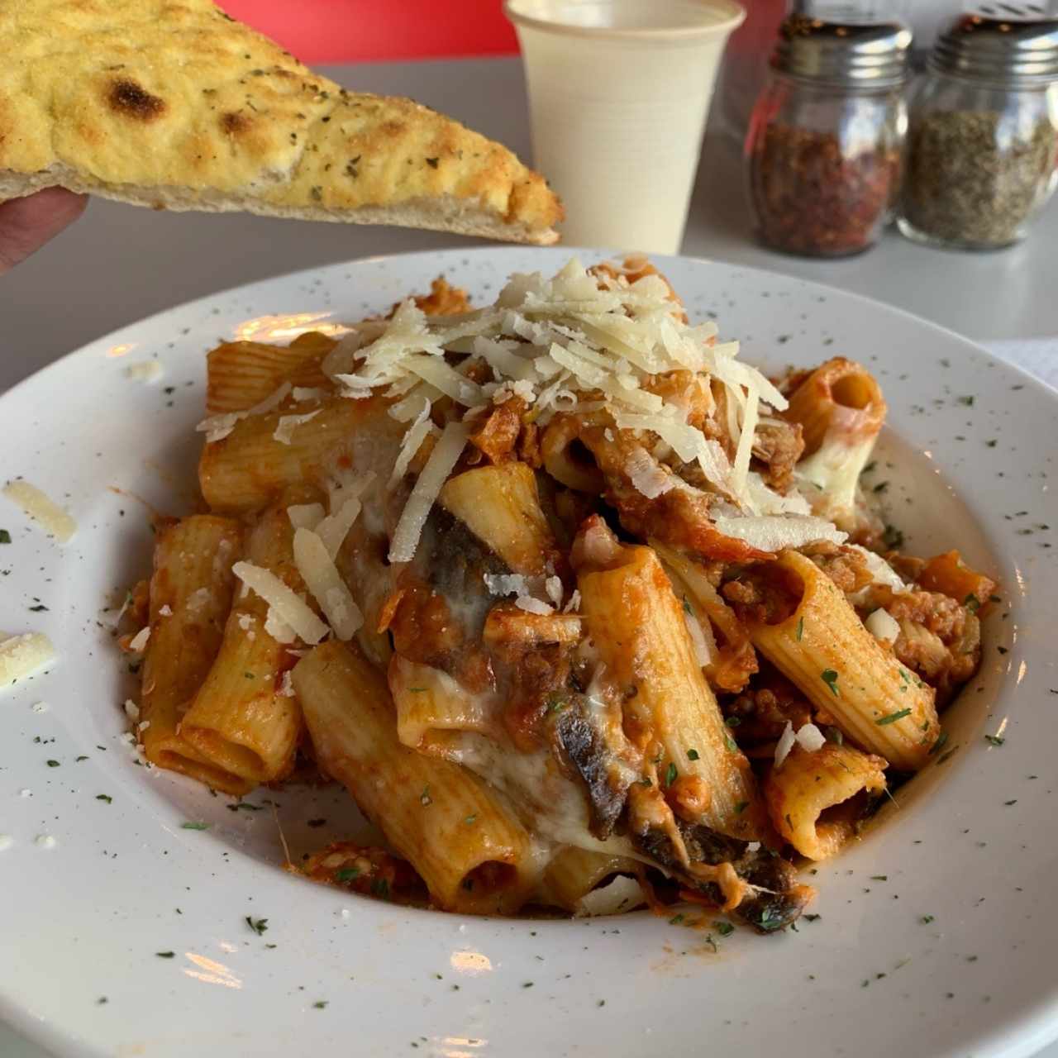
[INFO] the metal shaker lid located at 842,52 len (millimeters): 57
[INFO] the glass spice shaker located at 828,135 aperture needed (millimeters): 68
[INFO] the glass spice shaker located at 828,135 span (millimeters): 105
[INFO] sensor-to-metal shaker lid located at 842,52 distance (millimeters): 766
